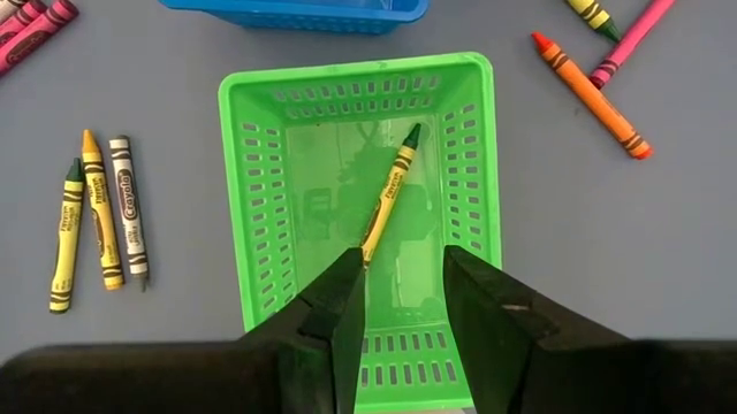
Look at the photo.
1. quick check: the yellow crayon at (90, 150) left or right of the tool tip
left
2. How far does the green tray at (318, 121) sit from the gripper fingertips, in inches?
4.9
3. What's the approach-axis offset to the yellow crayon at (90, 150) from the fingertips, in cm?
10.9
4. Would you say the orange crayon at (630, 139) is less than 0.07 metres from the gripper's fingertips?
no
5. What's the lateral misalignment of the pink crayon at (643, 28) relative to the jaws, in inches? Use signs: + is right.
5.3
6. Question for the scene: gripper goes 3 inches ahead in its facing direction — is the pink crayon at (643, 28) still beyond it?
yes
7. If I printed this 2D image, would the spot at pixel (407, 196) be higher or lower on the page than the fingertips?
higher
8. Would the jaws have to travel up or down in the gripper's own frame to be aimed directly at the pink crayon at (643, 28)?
up
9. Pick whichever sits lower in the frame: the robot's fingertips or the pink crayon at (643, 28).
the robot's fingertips
